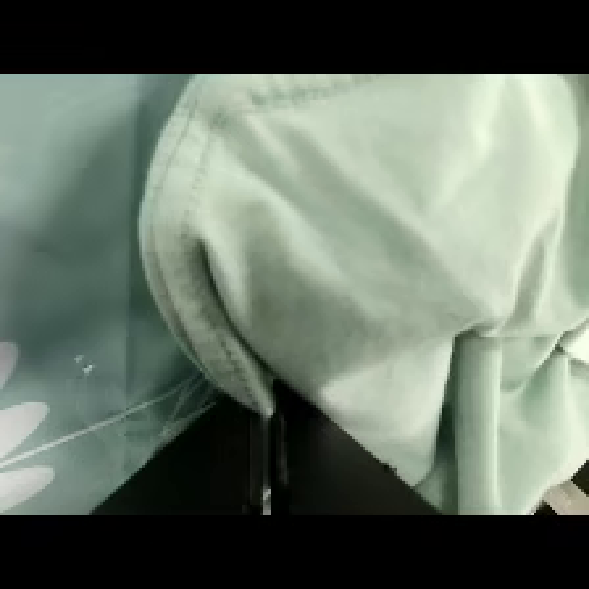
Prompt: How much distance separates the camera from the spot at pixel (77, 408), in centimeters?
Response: 16.0 centimeters

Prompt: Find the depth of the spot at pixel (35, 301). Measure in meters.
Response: 0.138 meters

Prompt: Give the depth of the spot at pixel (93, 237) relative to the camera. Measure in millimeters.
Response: 141 millimeters

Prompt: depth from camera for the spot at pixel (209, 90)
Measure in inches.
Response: 5.5 inches

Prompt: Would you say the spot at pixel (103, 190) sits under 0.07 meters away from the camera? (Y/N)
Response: N

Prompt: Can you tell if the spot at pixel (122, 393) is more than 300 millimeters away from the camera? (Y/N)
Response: N

